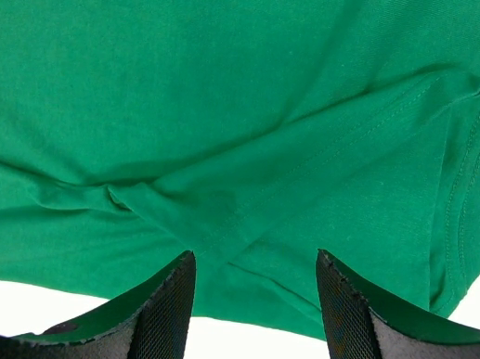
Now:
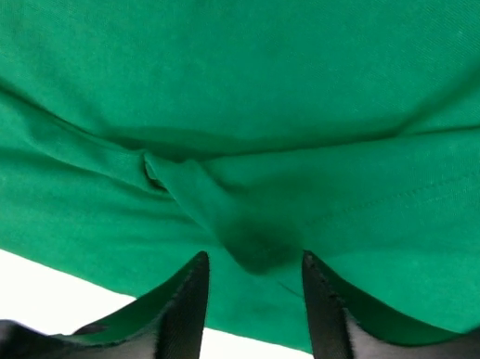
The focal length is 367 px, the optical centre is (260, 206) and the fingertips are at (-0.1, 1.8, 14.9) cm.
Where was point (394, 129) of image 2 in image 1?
[274, 125]
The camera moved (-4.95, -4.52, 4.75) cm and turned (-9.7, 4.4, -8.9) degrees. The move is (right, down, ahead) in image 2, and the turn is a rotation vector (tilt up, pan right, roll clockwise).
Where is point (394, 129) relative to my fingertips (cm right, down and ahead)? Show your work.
Match in image 1: (274, 125)
Lens distortion: small
With the camera's turn undone = (274, 125) rotated by (9.7, -4.4, 8.9) degrees = (264, 58)
Shift in x = 264 − 394 = -130 px
Pixels from centre = 264 − 260 = 4 px
Depth = (focal length × move right − pixels from centre × move ahead) ÷ shift = (367 × (-4.95) − 4 × 4.75) ÷ (-130) = (-1816.65 − 19) ÷ (-130) = -1835.65 ÷ (-130) = 14.1 cm
Right of the camera = (x − centre x) × depth ÷ focal length = (394 − 260) × 14.1 ÷ 367 = 5.1 cm
Down from the camera = (y − centre y) × depth ÷ focal length = (129 − 206) × 14.1 ÷ 367 = -3.0 cm
From the fingertips = (right, down, depth) − fingertips = (5.1, -3.0, 14.1) − (-0.1, 1.8, 14.9) = (5.2, -4.8, -0.8) cm
Is that point where the fingertips would close? no
